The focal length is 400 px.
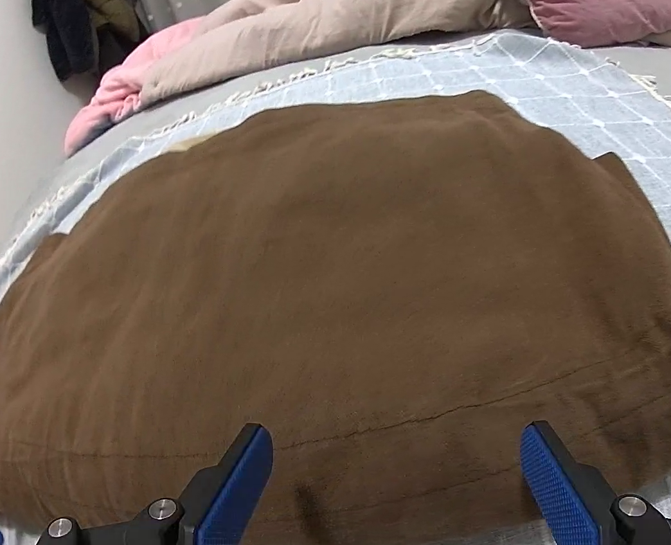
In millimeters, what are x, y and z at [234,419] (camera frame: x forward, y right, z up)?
(159, -45, -62)

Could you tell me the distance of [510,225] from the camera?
0.20m

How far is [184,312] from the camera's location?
209mm

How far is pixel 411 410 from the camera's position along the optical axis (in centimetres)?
14.2

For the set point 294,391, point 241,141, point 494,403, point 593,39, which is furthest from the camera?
point 593,39

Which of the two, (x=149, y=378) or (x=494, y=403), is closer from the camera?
(x=494, y=403)

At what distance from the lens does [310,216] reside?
0.23 meters

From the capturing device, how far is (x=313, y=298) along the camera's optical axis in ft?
0.64

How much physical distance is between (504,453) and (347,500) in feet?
0.20

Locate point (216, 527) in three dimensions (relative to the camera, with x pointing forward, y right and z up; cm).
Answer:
(6.9, -2.8, -5.3)

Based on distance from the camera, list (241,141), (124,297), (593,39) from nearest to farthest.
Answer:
(124,297) < (241,141) < (593,39)

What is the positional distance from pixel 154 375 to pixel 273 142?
20.6cm

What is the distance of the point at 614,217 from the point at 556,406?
113 millimetres

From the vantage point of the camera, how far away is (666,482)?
0.370 feet

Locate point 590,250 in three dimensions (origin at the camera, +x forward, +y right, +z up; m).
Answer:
(0.167, 0.125, 0.014)

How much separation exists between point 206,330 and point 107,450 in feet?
0.27

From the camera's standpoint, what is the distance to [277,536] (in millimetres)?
128

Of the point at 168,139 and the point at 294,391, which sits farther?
the point at 168,139

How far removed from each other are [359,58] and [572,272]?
59.7cm

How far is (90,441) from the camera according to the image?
16.6cm

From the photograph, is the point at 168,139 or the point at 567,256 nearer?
the point at 567,256

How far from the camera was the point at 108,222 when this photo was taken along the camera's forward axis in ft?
0.97

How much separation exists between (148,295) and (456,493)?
0.20 m
